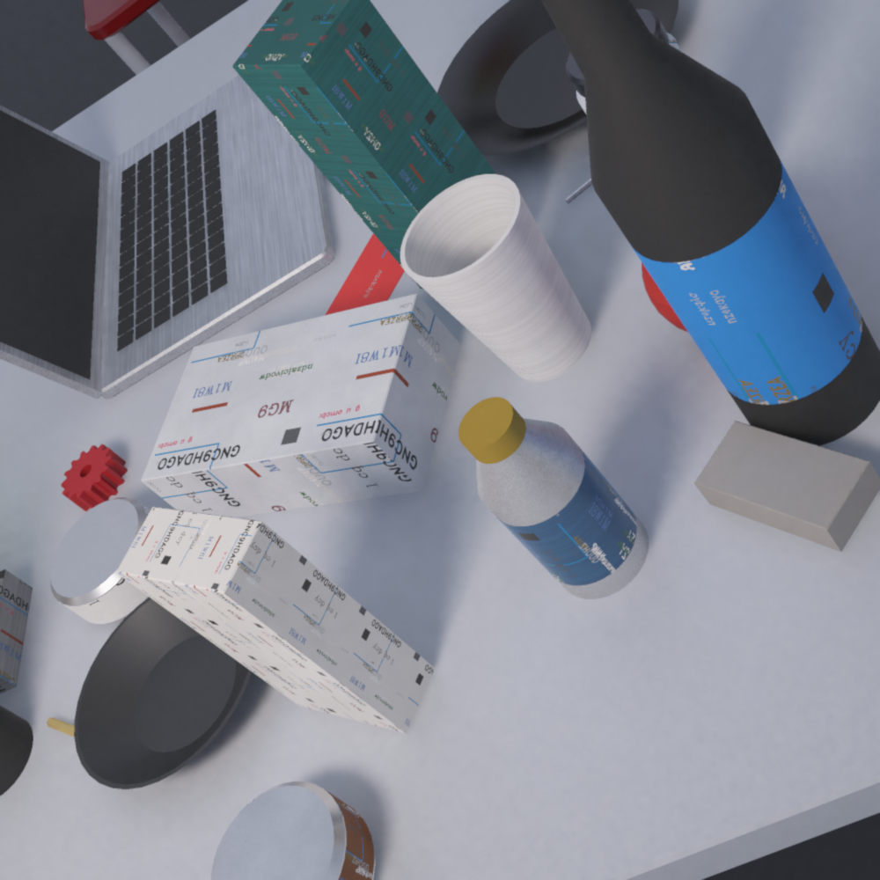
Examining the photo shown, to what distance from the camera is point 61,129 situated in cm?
146.0

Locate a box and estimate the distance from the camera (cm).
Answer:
(276, 615), 65.5 cm

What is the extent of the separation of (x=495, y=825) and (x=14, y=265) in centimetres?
67.3

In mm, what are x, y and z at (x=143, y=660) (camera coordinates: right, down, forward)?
(-189, 141, 871)

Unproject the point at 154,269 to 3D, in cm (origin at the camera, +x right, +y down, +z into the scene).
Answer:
(-24.0, -14.3, 114.7)

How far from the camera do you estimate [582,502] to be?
0.667 m

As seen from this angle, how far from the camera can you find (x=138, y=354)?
1084 mm

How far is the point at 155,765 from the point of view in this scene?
80.7cm

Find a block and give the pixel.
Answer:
(789, 484)

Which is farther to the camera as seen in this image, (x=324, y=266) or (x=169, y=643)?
(x=324, y=266)

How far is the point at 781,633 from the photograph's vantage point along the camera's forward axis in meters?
0.645

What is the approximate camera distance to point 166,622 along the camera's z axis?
87.3 centimetres

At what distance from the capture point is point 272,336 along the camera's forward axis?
36.05 inches

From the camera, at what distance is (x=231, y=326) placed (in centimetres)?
105.7

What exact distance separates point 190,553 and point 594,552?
20.0cm

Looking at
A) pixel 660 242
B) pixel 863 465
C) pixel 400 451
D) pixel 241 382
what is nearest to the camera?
pixel 660 242

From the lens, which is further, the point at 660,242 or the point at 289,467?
the point at 289,467

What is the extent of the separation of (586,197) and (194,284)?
0.351 metres

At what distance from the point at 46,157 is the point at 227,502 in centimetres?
51.3
